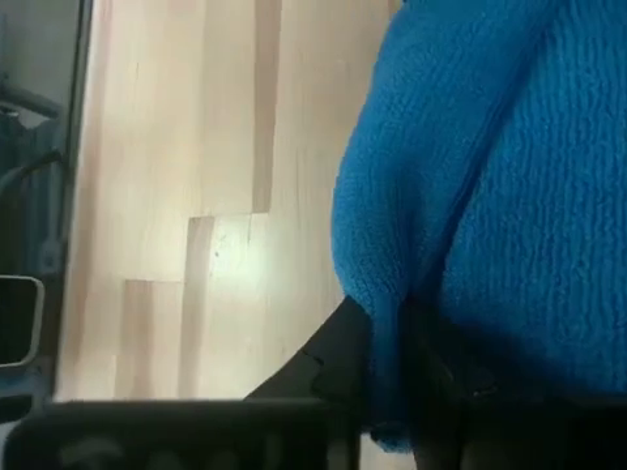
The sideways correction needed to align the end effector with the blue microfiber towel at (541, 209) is 3.5 centimetres right.
